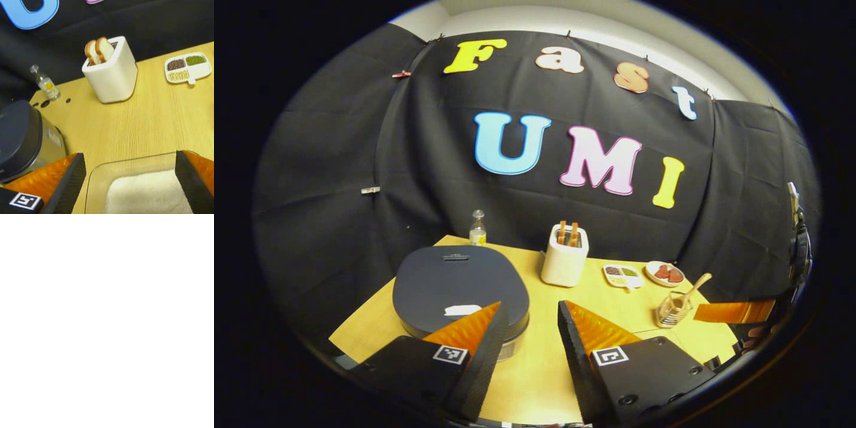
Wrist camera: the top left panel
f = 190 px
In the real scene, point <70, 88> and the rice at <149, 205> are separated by 68cm, point to point.
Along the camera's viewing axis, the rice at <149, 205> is 30cm out.
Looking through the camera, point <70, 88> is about 85cm away.
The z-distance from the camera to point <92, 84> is 59cm.
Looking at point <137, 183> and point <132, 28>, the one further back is point <132, 28>.
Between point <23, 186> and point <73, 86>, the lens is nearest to point <23, 186>.
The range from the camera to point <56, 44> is 84cm.
